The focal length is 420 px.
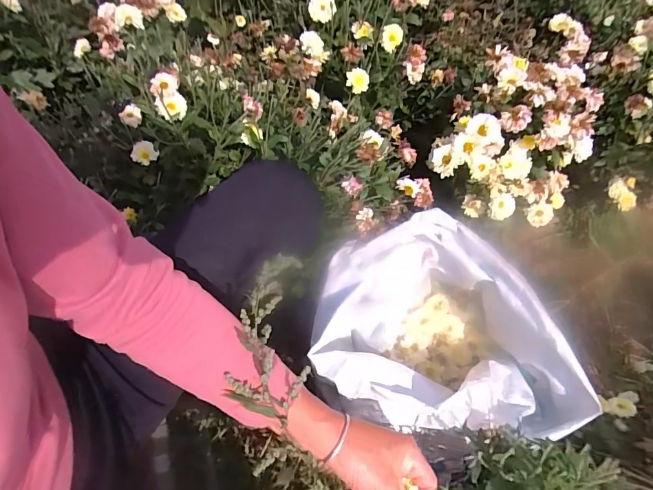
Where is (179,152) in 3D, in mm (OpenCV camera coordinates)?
(-233, -147, 658)

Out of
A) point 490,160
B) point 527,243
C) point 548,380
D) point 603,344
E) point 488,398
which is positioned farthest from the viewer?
point 527,243

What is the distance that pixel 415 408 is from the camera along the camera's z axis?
481 millimetres

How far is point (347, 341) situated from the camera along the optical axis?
1.917 feet

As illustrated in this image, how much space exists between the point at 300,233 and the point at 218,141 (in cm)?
18.6

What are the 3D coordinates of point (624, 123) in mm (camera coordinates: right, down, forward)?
(521, -212, 726)

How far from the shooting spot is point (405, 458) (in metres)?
0.398

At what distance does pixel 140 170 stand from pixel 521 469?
25.66 inches

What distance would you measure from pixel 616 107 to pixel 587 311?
438 mm

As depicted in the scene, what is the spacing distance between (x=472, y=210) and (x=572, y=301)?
444 mm

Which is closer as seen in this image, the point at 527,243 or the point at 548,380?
the point at 548,380

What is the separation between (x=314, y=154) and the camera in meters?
0.614

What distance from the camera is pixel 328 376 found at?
48.2 centimetres

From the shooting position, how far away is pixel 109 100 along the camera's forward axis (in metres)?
0.627

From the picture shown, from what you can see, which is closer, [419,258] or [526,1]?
[419,258]

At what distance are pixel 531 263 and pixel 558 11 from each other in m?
0.597

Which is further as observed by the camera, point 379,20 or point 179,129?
point 379,20

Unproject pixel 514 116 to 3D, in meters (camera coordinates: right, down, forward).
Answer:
(0.270, -0.185, 0.597)

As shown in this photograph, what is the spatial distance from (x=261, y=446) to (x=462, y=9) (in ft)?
2.913

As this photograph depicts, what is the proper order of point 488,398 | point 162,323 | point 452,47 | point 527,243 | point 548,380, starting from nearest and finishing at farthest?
point 162,323, point 488,398, point 548,380, point 452,47, point 527,243

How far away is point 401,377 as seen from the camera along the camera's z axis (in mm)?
523

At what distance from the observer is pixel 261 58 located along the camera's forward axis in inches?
26.57

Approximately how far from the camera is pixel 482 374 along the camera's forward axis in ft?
1.774
